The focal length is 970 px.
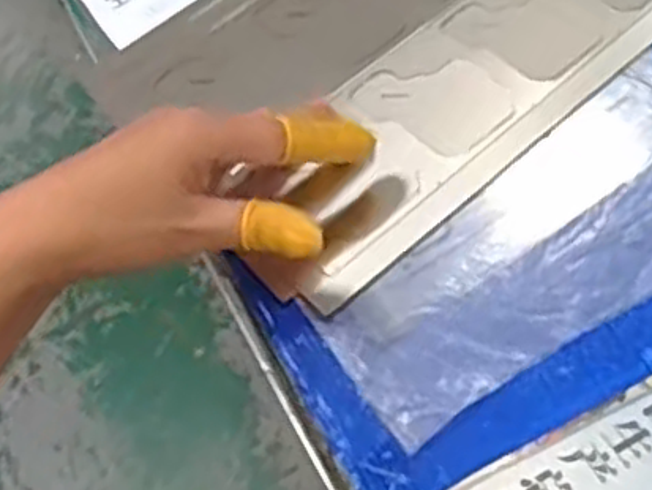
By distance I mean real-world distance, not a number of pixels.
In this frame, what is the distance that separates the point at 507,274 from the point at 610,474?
0.096m

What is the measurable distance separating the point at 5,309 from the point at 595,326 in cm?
23.7

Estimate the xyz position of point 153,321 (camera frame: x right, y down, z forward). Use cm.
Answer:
(-22.4, 10.0, 129.0)

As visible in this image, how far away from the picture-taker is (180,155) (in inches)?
14.74

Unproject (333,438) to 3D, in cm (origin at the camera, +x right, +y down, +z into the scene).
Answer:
(0.4, 8.0, 40.4)

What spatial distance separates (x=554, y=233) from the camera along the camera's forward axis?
16.93 inches

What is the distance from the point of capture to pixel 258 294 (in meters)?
0.437

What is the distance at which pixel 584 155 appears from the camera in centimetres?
44.7

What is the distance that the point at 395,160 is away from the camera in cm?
45.7

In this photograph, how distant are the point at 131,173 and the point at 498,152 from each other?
0.582 feet

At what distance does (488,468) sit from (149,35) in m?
0.289

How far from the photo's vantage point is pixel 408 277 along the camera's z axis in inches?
16.89

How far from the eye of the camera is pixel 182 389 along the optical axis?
1.235m

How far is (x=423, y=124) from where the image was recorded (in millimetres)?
468

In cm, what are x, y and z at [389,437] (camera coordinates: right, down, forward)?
(2.6, 7.8, 39.7)

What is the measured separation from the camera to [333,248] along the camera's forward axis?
43.8 cm

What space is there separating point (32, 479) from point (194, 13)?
33.45 inches
